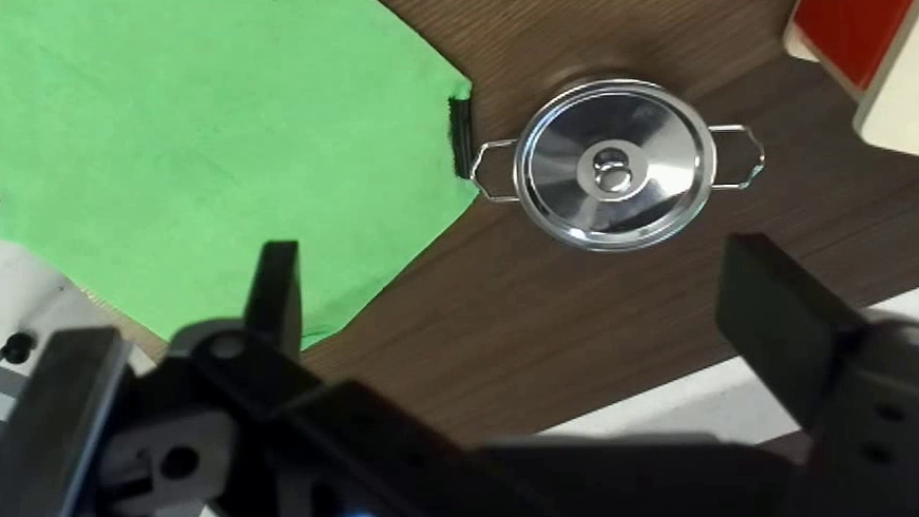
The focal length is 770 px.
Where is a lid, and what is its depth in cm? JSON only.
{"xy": [615, 157], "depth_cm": 41.1}
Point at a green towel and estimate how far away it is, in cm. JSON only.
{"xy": [197, 97], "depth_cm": 46.2}
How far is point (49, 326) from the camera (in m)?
1.567
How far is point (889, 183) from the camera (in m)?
0.413
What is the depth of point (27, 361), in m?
1.591
